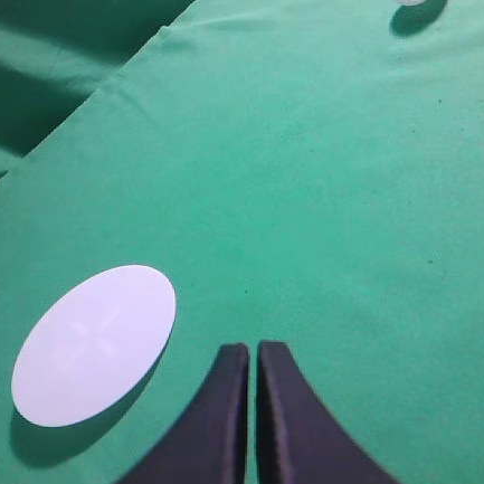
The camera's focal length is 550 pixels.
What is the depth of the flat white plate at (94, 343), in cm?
32.6
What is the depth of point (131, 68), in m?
0.66
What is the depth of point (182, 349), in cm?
31.0
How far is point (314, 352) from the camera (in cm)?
25.9
